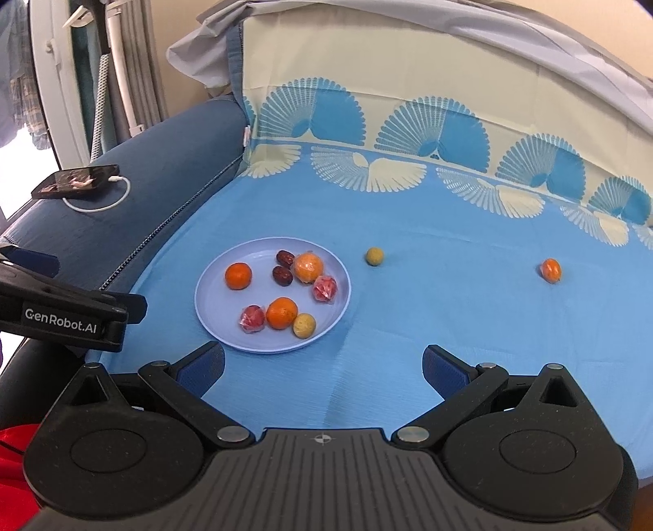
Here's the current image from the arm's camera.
Distance between the pale blue plate near column 212, row 310 and the wrapped orange near column 550, row 270 please
A rough figure will do.
approx. 508 millimeters
What depth would a depth sensor at the camera report for the phone near column 75, row 180? A rough figure will do.
approx. 318 millimeters
Identify whichever of the small yellow-green fruit near column 374, row 255 and the pale blue plate near column 212, row 310 lies farther from the camera.
the small yellow-green fruit
Is the point at column 290, row 426 farther from the camera than the small yellow fruit near column 304, row 325, or is it the other way around?
the small yellow fruit near column 304, row 325
